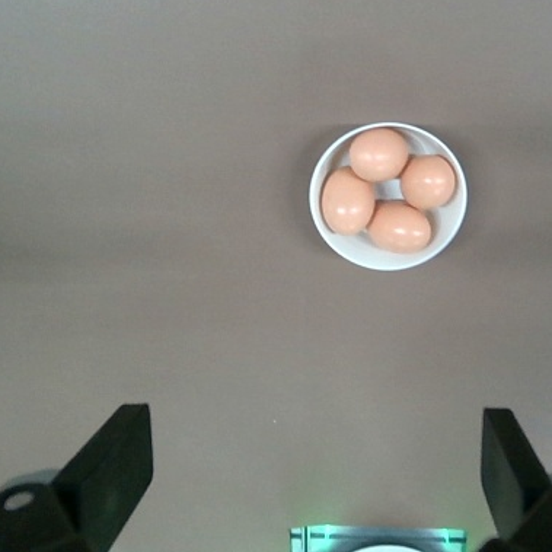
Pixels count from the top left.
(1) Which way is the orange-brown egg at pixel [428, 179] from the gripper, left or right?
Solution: right
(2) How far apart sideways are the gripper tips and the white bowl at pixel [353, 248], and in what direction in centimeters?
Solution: right 1
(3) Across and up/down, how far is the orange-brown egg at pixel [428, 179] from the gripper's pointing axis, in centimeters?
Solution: right 7, up 5
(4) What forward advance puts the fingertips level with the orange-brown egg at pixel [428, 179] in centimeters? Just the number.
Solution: 27
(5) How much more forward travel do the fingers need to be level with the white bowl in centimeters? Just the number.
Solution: 30
